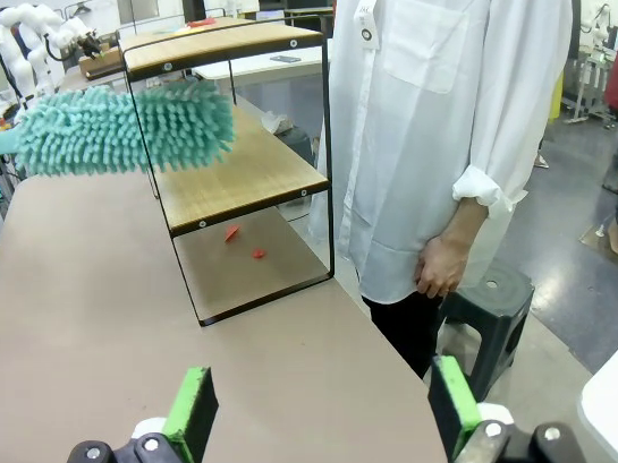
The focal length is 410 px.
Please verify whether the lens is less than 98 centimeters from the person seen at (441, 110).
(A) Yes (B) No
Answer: A
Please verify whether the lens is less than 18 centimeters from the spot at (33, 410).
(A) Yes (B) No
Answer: B
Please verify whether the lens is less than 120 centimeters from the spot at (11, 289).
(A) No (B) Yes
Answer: B
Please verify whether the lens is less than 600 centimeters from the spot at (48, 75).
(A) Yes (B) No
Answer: A
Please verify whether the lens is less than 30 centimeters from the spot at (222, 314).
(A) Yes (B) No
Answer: B
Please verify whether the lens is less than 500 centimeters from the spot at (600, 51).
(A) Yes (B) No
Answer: A
